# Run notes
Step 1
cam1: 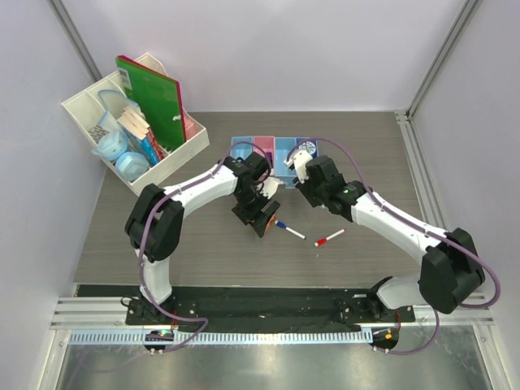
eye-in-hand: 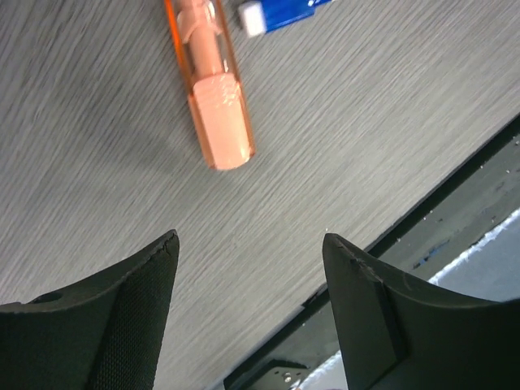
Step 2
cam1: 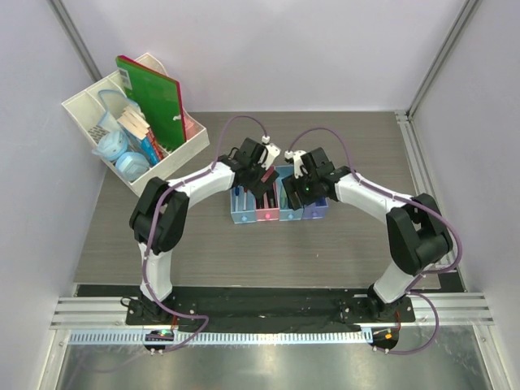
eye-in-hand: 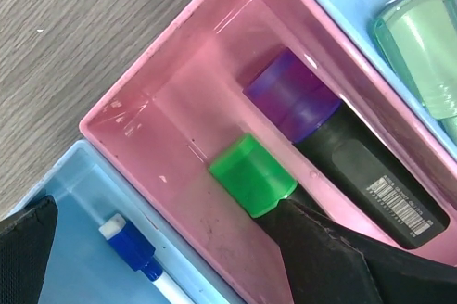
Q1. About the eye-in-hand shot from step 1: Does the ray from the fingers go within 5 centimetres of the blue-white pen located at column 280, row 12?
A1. No.

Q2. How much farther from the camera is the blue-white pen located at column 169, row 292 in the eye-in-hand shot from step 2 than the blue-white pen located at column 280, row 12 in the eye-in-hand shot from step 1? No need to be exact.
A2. 7 centimetres.

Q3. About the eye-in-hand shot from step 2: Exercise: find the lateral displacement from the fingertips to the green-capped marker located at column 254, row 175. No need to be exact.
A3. 4 centimetres to the right.

